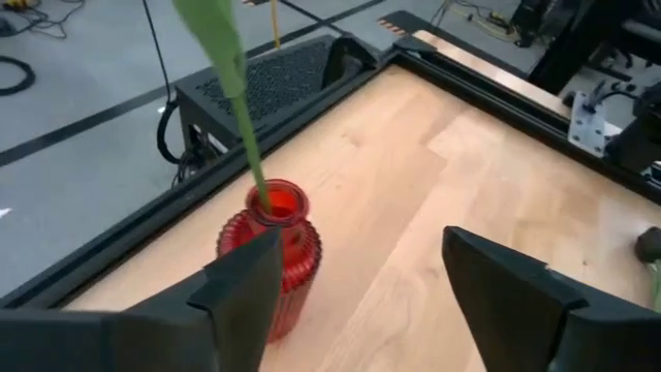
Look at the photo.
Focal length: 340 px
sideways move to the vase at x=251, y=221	5 cm to the left
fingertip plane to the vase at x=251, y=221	5 cm
